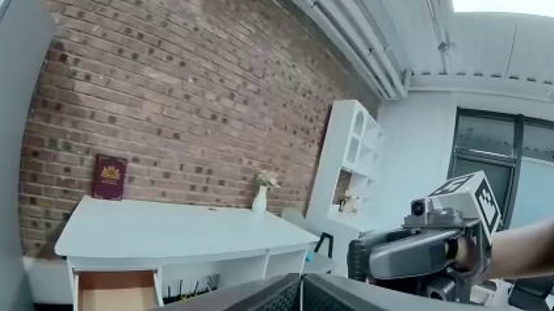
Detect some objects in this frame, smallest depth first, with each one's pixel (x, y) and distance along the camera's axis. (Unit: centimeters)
1. white flower vase: [259, 205], 143.6 cm
2. white shelf unit: [353, 143], 189.4 cm

